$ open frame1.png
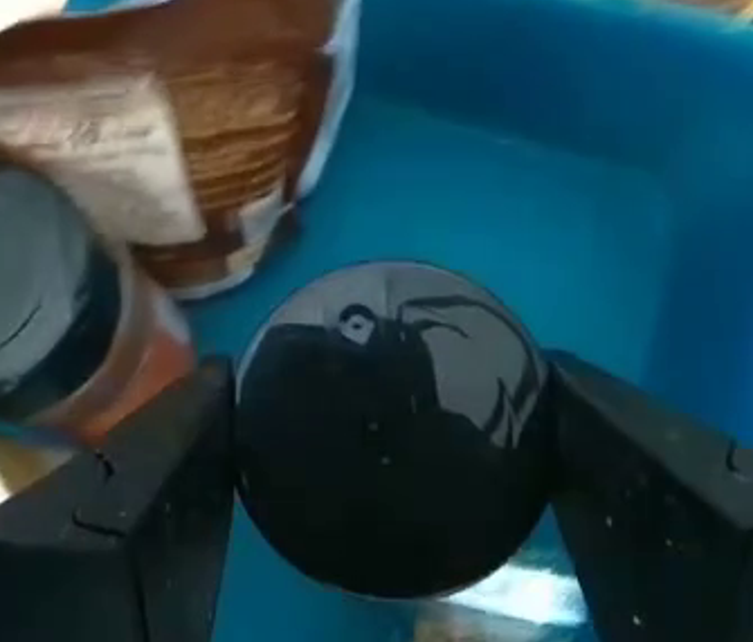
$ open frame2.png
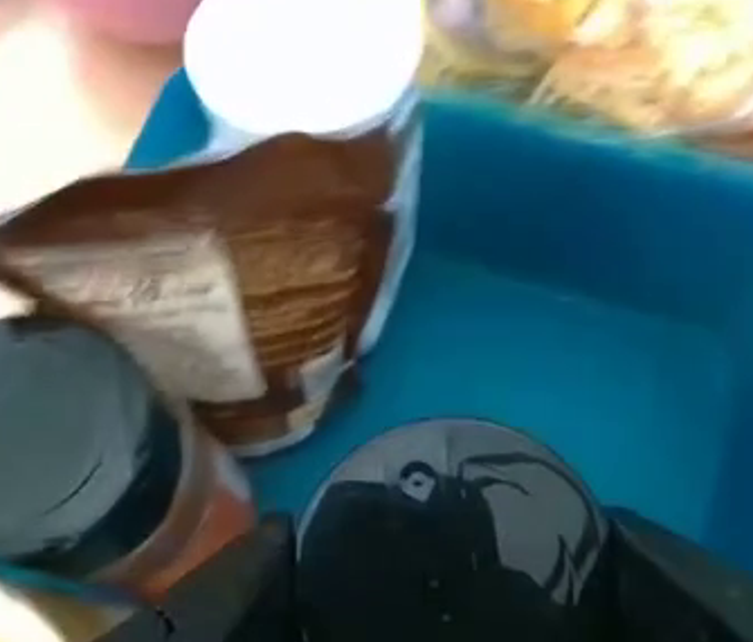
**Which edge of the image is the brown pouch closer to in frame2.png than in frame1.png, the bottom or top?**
Bottom.

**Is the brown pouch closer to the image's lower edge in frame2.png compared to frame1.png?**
Yes.

